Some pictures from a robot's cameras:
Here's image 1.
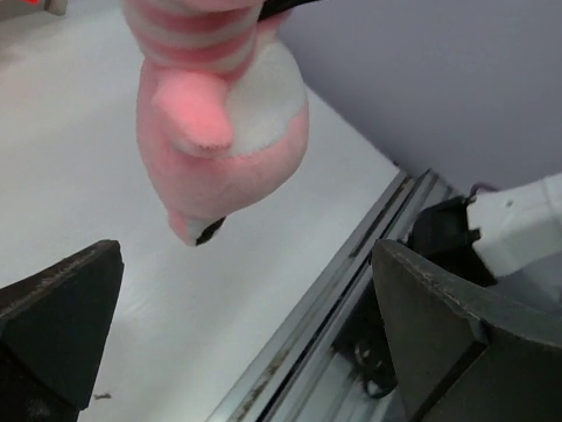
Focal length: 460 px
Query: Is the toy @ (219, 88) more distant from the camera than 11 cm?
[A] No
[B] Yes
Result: B
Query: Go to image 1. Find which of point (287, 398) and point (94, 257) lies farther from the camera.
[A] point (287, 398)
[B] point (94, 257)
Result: A
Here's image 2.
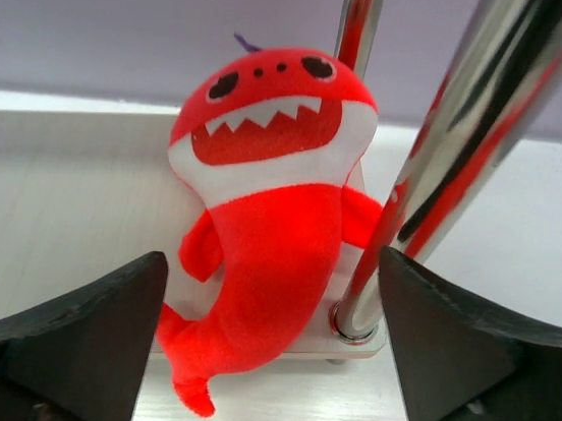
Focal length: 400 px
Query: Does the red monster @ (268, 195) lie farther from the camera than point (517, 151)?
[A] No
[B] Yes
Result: A
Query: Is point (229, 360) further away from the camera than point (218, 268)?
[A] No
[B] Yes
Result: A
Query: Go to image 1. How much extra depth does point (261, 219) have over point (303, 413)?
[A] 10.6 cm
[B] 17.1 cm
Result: A
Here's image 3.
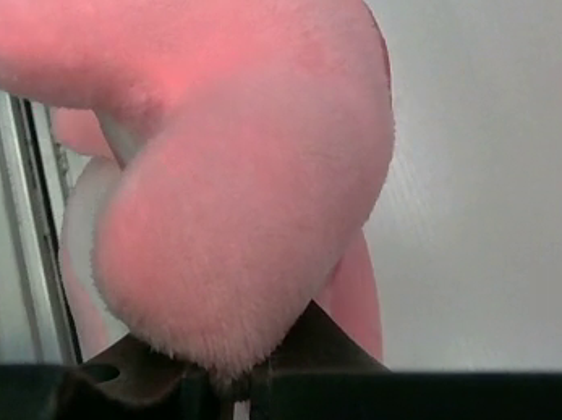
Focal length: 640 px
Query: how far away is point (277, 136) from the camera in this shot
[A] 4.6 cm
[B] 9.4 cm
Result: B
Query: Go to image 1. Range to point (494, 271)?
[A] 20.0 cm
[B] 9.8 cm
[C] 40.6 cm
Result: C
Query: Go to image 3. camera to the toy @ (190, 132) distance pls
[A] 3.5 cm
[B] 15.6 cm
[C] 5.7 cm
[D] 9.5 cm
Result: D
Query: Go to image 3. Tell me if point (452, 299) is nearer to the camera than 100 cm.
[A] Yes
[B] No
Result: A
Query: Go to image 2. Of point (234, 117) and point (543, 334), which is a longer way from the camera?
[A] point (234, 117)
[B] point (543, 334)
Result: A
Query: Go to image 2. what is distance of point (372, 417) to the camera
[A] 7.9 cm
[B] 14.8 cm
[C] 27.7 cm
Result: C
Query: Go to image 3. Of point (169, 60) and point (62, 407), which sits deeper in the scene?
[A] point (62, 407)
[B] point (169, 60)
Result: B
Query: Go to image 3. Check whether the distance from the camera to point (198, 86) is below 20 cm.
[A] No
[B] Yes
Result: B
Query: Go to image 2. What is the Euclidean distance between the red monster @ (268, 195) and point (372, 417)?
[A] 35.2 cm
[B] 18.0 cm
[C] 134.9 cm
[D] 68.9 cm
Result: B
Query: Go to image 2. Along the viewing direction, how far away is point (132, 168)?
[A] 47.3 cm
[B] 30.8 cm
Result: B
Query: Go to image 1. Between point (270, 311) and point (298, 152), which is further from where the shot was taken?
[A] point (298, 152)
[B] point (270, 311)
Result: B
